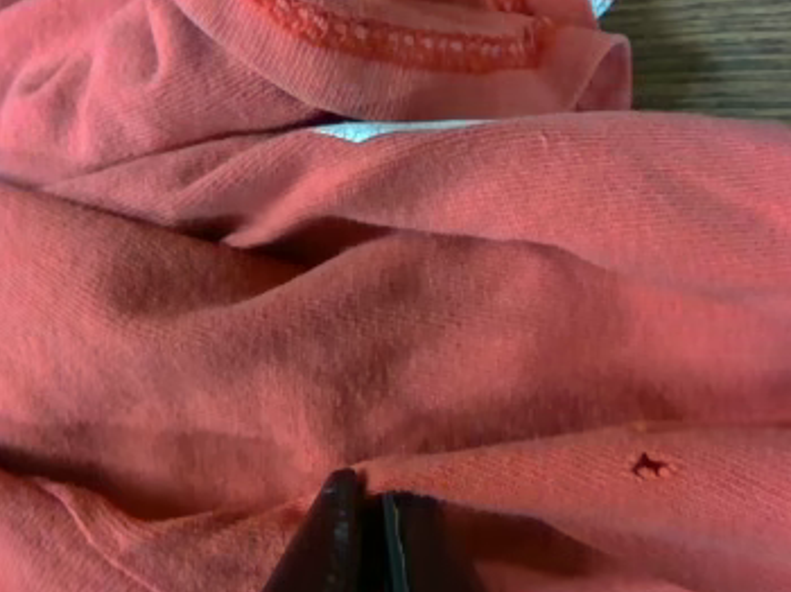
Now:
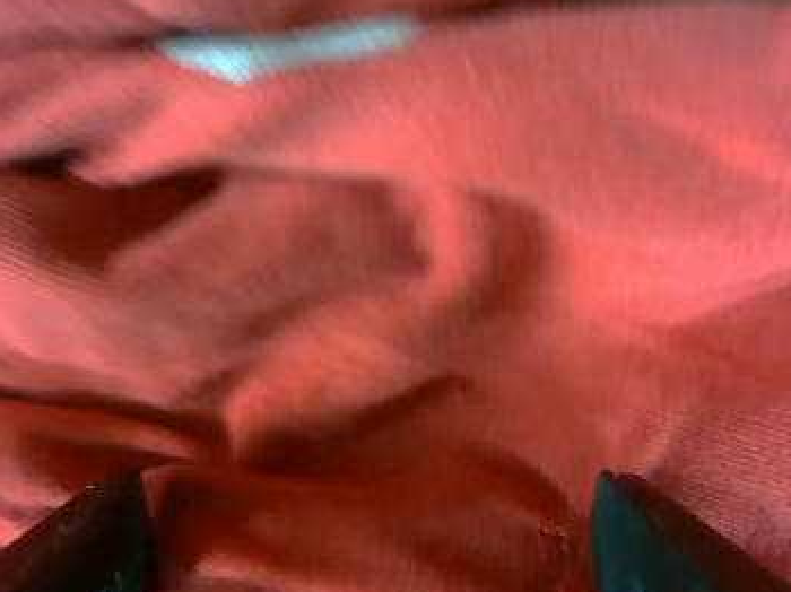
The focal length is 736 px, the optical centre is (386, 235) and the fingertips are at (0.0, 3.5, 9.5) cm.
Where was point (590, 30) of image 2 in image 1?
[648, 119]
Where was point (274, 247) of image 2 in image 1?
[375, 297]
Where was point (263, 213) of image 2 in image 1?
[373, 266]
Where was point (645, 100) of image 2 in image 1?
[699, 171]
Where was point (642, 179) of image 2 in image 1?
[697, 238]
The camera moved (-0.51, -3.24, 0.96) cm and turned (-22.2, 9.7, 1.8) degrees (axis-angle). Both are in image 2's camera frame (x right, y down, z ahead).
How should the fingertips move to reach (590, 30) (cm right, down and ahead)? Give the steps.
Match in image 1: (648, 119)
Lens distortion: small
With the camera's turn undone = (648, 119) rotated by (22.2, -9.7, -1.8) degrees = (532, -204)
Shift in y = -204 − 30 = -234 px
Pixels from centre = -204 − 235 = -439 px
Depth = (focal length × move down − pixels from centre × move ahead) ÷ shift = (736 × (-3.24) − (-439) × 0.96) ÷ (-234) = (-2384.64 − (-421.44)) ÷ (-234) = -1963.2 ÷ (-234) = 8.4 cm
Right of the camera = (x − centre x) × depth ÷ focal length = (590 − 386) × 8.4 ÷ 736 = 2.3 cm
Down from the camera = (y − centre y) × depth ÷ focal length = (30 − 235) × 8.4 ÷ 736 = -2.3 cm
From the fingertips = (right, down, depth) − fingertips = (2.3, -2.3, 8.4) − (0.0, 3.5, 9.5) = (2.3, -5.8, -1.1) cm
Between the fingers? no
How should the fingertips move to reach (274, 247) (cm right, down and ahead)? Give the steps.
Match in image 1: (375, 297)
Lens distortion: small
With the camera's turn undone = (375, 297) rotated by (22.2, -9.7, -1.8) degrees = (241, 5)
Shift in y = 5 − 247 = -242 px
Pixels from centre = 5 − 235 = -230 px
Depth = (focal length × move down − pixels from centre × move ahead) ÷ shift = (736 × (-3.24) − (-230) × 0.96) ÷ (-242) = (-2384.64 − (-220.8)) ÷ (-242) = -2163.84 ÷ (-242) = 8.9 cm
Right of the camera = (x − centre x) × depth ÷ focal length = (274 − 386) × 8.9 ÷ 736 = -1.4 cm
Down from the camera = (y − centre y) × depth ÷ focal length = (247 − 235) × 8.9 ÷ 736 = 0.1 cm
From the fingertips = (right, down, depth) − fingertips = (-1.4, 0.1, 8.9) − (0.0, 3.5, 9.5) = (-1.4, -3.4, -0.6) cm
Between the fingers? no
